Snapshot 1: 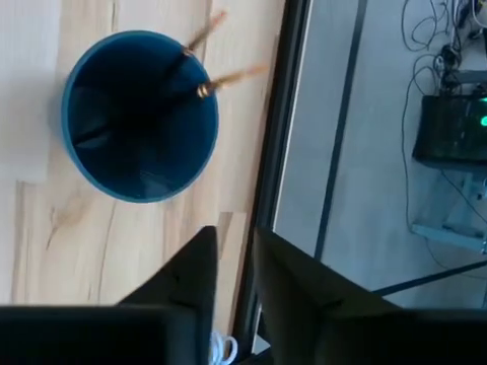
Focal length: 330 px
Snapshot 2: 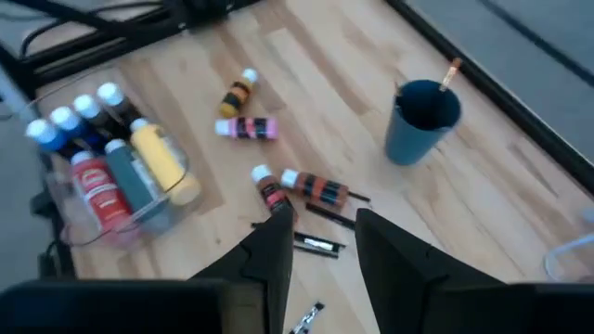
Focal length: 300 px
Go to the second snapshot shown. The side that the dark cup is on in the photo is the right.
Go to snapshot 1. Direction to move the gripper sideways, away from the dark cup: right.
